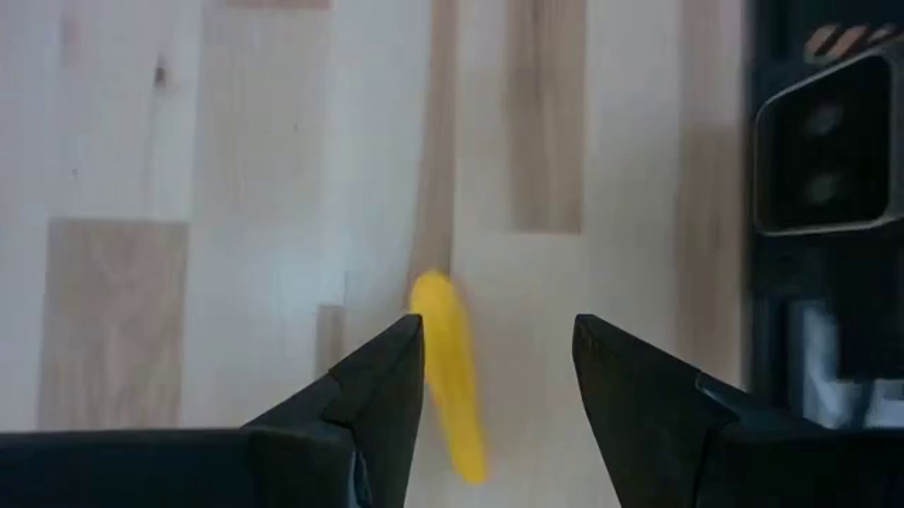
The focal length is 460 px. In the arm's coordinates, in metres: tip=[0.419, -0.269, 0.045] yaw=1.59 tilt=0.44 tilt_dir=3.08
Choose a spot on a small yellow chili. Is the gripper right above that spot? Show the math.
Small yellow chili: pixel (451, 380)
Going straight down, the gripper lands at: (483, 328)
Gap right in the picture ≈ -0.011 m
Gap up in the picture ≈ -0.016 m
Picture right, in the arm's axes = (cos(yaw), sin(yaw)) = (cos(1.59), sin(1.59)) = (-0.019, 1.000)
Picture up, in the arm's axes = (-sin(yaw), cos(yaw)) = (-1.000, -0.019)
Move = gap right × picture right + gap up × picture up = -0.011 × (-0.019, 1.000) + (-0.016) × (-1.000, -0.019) = (0.016, -0.011) m
Goal = tip + move = (0.419, -0.269) + (0.016, -0.011) = (0.435, -0.280) m
Distance to move = √(0.016² + (-0.011)²) = 0.019 m
Lined up (within 0.02 m)? 0.019 < 0.02, so yes
